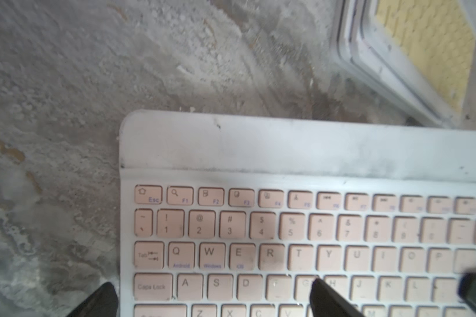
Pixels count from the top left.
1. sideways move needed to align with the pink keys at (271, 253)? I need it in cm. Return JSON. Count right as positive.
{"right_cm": 3.2}
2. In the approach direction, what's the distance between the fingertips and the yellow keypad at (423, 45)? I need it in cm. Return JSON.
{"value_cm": 15.0}
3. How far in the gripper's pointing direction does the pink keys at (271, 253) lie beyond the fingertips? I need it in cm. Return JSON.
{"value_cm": 1.6}
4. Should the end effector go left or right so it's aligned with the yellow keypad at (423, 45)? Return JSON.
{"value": "right"}
